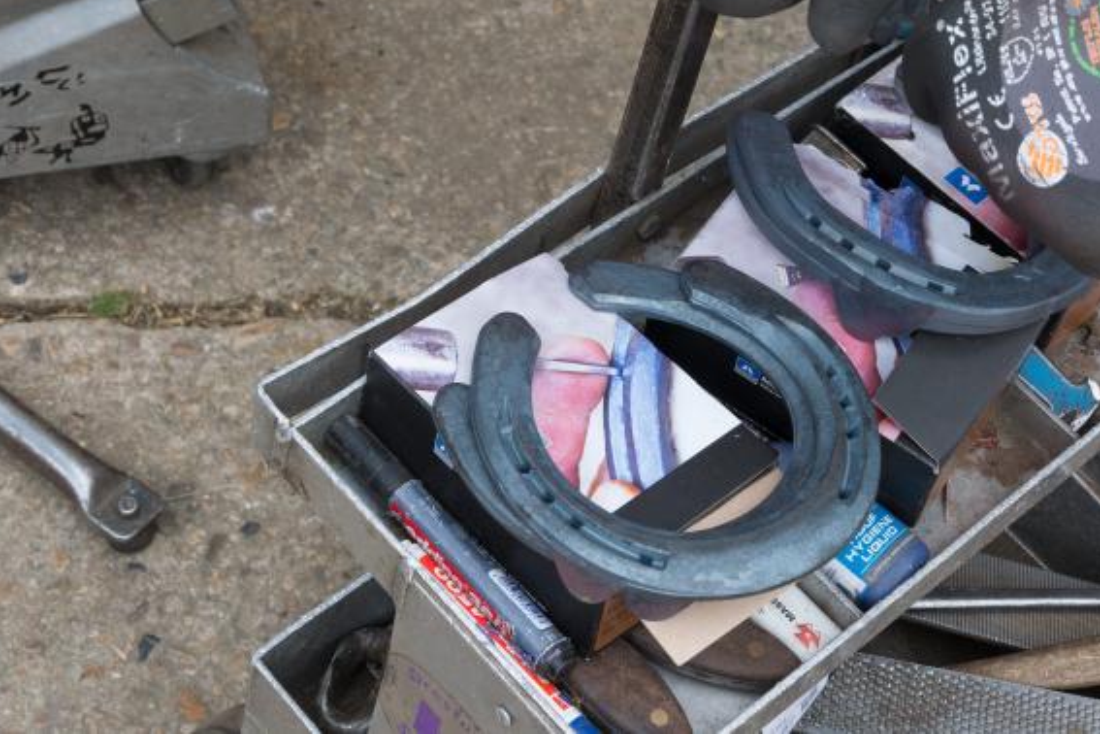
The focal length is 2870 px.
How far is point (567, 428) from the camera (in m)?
0.925
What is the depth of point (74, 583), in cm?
126.6
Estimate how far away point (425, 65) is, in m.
1.507
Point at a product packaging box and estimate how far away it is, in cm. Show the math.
Pixel: (579, 422)
Endpoints: (392, 340), (761, 597)
Apparent span = √((761 - 392)² + (597 - 340)²) = 450 px
True span ≈ 14.5 cm
Distance = focal length × true span / apparent span = 2870 × 14.5 / 450 = 92.5 cm
